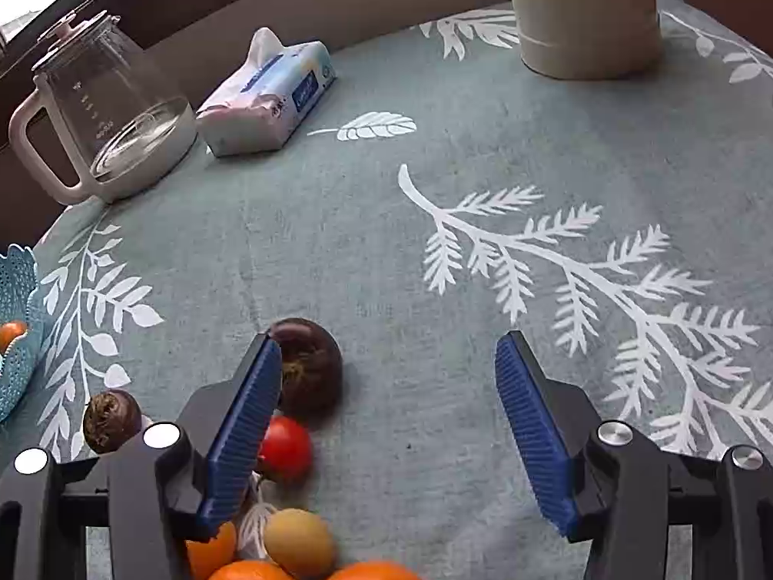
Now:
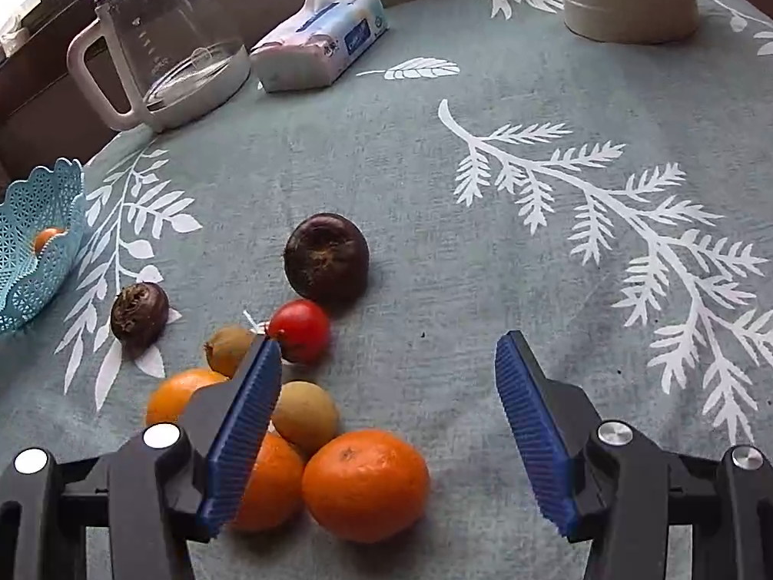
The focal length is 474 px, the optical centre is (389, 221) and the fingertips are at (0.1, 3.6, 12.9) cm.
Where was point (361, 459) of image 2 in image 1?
out of view
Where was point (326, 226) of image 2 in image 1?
[294, 335]
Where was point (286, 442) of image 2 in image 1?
[287, 575]
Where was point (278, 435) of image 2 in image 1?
[277, 567]
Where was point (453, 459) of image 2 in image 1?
[455, 574]
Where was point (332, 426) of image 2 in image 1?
[329, 555]
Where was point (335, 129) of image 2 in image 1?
[291, 204]
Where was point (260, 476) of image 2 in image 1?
out of view
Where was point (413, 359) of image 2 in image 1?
[402, 473]
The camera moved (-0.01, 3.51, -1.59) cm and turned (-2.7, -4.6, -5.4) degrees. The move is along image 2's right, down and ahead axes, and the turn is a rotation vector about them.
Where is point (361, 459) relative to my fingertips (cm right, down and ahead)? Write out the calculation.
In image 1: out of view, so can't triangulate
Estimated depth: about 12.8 cm
Right of the camera: about -0.8 cm
Down from the camera: about 7.1 cm
From the fingertips = (right, down, depth) - fingertips = (-0.8, 7.1, 12.8) - (0.1, 3.6, 12.9) = (-0.9, 3.5, -0.1) cm
Between the fingers? no
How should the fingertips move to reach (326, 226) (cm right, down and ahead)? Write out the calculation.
In image 1: (294, 335)
Lens distortion: small
Without the rotation = (294, 335) rotated by (2.7, 4.6, 5.4) degrees = (325, 303)
Disparity in y = 303 - 226 = 77 px
Pixels from centre = 303 - 221 = 82 px
Depth = (focal length * move down - pixels from centre * move ahead) / disparity = (474 * 3.51 - 82 * (-1.59)) / 77 = (1663.74 - (-130.38)) / 77 = 1794.12 / 77 = 23.3 cm
Right of the camera = (x - centre x) * depth / focal length = (326 - 389) * 23.3 / 474 = -3.1 cm
Down from the camera = (y - centre y) * depth / focal length = (226 - 221) * 23.3 / 474 = 0.2 cm
From the fingertips = (right, down, depth) - fingertips = (-3.1, 0.2, 23.3) - (0.1, 3.6, 12.9) = (-3.2, -3.4, 10.4) cm
Between the fingers? no
